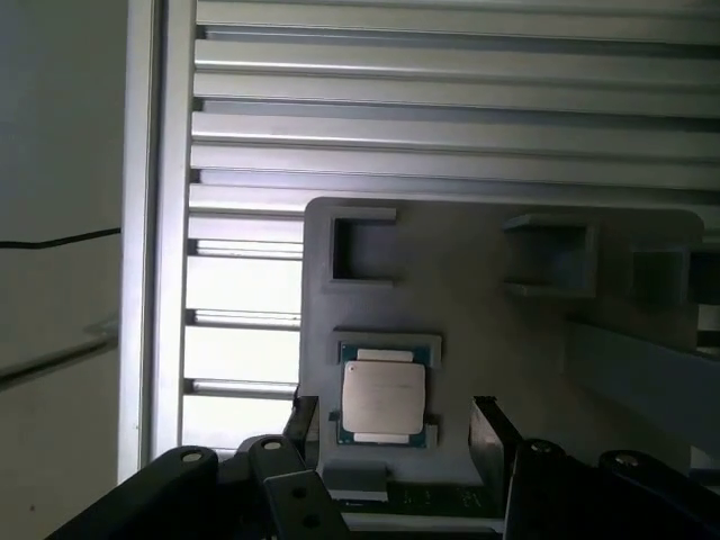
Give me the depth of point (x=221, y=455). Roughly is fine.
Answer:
about 10 in
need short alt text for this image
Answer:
Wrist-camera view of a gripper above a processor seated in a grey holder.
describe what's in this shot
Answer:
A black two-fingered gripper is over a grey fixture holding a CPU, with a slatted metal surface behind it and part of a green circuit board at the bottom.
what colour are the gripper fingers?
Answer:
black
